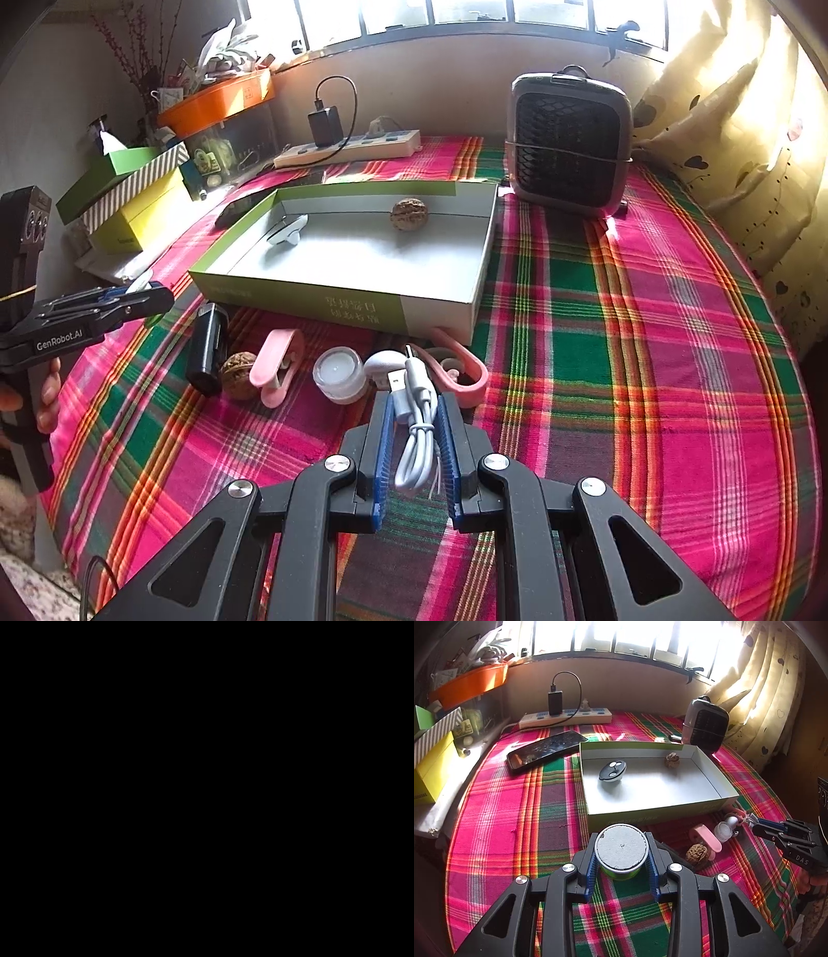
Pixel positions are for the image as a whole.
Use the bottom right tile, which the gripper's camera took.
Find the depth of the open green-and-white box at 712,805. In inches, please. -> 8.2 in
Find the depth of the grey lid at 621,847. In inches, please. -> 3.8 in
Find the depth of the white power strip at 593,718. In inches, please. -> 15.3 in
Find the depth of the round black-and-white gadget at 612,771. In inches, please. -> 9.1 in
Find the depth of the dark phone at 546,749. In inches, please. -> 10.5 in
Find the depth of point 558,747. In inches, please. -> 10.8 in
